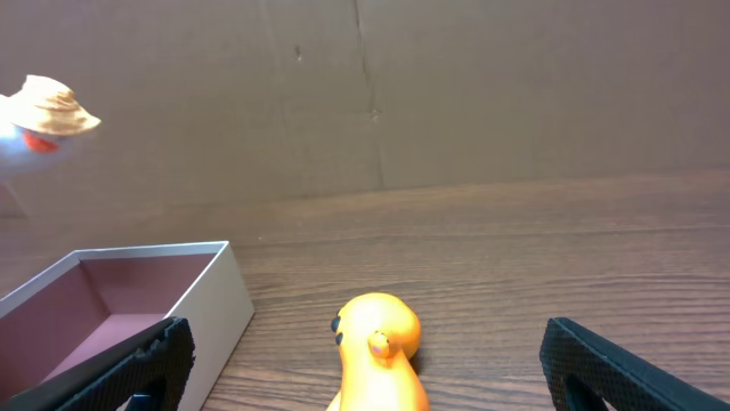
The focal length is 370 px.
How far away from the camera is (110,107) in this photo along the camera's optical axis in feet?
2.139

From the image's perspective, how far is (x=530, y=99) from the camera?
0.536m

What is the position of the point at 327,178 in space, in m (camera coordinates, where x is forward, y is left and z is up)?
(0.648, 0.059, 0.044)

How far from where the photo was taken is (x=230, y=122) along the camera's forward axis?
0.629 metres

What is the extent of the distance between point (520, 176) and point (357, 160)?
26.5 centimetres

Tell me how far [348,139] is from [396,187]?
11.5 centimetres

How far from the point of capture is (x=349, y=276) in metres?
0.436

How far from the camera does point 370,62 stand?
1.805ft

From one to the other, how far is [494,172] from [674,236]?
0.812 feet

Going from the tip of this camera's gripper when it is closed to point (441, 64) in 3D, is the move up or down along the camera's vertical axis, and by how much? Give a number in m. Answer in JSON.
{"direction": "up", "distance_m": 0.237}

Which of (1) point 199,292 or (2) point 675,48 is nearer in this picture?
(1) point 199,292

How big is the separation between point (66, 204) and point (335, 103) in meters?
0.633

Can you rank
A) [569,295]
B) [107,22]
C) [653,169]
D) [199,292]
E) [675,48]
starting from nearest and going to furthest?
[199,292] < [569,295] < [675,48] < [653,169] < [107,22]

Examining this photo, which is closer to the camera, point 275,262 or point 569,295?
point 569,295

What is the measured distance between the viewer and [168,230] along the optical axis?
2.106ft

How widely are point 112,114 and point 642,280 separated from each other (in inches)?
32.07

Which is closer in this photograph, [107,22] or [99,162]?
[107,22]

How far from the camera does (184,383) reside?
94 millimetres

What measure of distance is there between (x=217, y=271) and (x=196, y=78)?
0.399 m

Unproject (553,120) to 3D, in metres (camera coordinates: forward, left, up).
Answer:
(0.543, -0.283, 0.123)

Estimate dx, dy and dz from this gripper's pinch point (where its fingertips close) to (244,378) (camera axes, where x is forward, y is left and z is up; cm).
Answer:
(23.0, 10.3, -11.9)

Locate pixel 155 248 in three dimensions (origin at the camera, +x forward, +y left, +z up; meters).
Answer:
(0.373, 0.209, -0.045)

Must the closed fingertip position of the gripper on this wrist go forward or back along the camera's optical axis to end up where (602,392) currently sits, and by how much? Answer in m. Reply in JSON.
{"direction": "back", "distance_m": 0.024}

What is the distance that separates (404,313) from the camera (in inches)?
11.68

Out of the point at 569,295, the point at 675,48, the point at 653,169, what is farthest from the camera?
the point at 653,169

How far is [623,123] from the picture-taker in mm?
528

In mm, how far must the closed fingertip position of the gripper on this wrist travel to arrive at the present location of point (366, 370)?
164
